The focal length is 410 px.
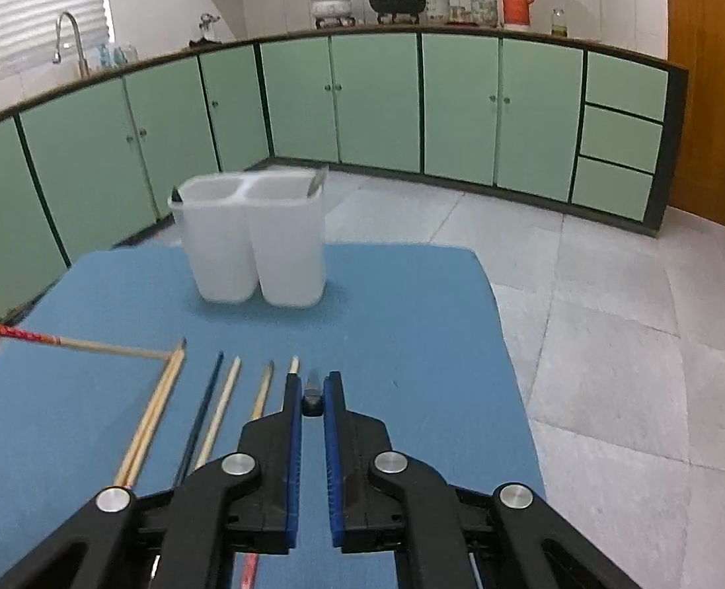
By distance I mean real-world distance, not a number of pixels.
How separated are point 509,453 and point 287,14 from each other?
2.790 metres

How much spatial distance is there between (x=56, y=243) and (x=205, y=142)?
88.4 centimetres

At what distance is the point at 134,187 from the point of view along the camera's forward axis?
1.478 m

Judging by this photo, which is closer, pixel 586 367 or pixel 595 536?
pixel 595 536

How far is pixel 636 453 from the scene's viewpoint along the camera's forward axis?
0.738m

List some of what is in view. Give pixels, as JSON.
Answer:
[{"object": "red-ended chopstick", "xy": [74, 343]}]

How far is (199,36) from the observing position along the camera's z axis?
202.0 centimetres

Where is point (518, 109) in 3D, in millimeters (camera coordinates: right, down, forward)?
(680, -763, 1498)

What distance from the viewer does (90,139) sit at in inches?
48.15

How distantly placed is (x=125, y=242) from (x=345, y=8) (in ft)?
5.377

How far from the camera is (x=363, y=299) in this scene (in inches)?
16.80

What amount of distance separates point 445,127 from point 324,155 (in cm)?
71.6

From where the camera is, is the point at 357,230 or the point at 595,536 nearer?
the point at 595,536

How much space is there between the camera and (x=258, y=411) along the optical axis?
31.0cm

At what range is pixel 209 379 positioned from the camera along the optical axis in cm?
33.8

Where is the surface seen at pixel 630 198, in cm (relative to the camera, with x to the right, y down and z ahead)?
(118.3, -39.5, 145.4)

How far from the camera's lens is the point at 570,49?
4.050ft
